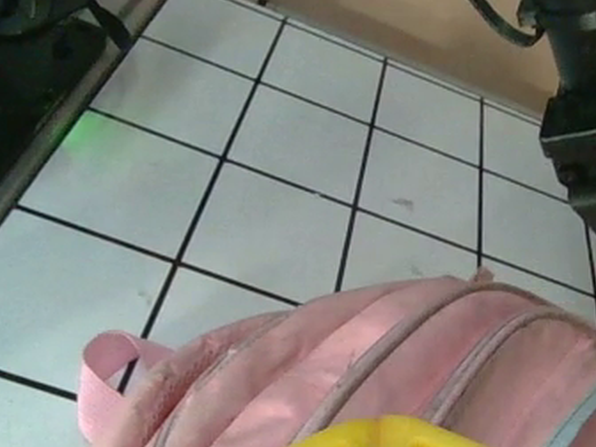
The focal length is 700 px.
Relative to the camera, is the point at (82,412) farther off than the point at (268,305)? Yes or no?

No.

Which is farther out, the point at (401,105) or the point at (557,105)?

point at (401,105)

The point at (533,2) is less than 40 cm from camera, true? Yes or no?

Yes.

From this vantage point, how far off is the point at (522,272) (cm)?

51.4

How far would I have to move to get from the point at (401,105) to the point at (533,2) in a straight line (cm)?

34.8

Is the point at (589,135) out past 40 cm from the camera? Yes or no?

No.

